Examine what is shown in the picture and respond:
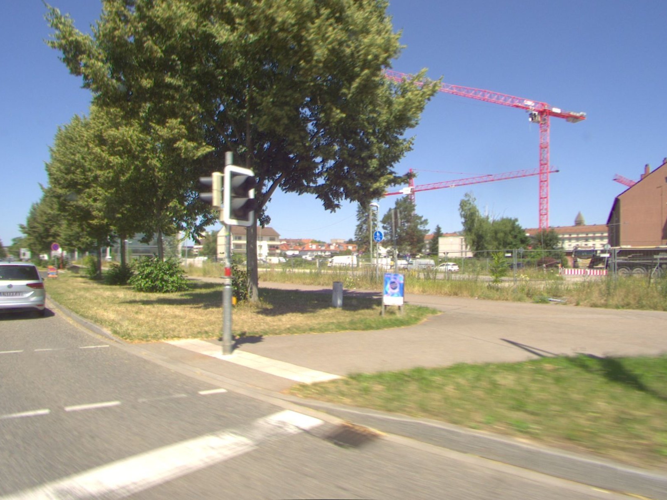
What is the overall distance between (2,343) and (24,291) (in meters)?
3.64

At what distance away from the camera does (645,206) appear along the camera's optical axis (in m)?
51.2

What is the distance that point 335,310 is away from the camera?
13.4 metres

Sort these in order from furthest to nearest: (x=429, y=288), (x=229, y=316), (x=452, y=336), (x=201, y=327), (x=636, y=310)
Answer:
(x=429, y=288), (x=636, y=310), (x=229, y=316), (x=201, y=327), (x=452, y=336)

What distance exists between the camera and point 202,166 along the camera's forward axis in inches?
591

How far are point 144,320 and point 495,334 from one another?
8708mm

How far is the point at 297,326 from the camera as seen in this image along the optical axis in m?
9.91

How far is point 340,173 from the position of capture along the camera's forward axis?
14.0 meters

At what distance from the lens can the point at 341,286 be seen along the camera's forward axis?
79.2ft

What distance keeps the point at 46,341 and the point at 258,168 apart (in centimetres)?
757

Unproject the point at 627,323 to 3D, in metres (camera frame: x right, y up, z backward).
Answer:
(7.56, -1.81, -10.63)

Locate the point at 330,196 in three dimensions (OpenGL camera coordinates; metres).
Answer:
(-0.12, 1.94, -15.39)

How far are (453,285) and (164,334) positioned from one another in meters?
12.6

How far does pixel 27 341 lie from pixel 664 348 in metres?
12.5

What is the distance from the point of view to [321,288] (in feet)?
75.9

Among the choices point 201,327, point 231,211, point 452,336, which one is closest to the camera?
point 231,211

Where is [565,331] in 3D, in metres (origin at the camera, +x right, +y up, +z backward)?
(5.40, -1.82, -9.60)

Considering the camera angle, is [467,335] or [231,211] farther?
[467,335]

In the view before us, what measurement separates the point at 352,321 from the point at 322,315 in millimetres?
1761

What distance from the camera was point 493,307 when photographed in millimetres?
13972

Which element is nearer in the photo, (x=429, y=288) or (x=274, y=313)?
(x=274, y=313)

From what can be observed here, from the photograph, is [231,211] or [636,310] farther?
[636,310]

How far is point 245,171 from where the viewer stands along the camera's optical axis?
1233 cm
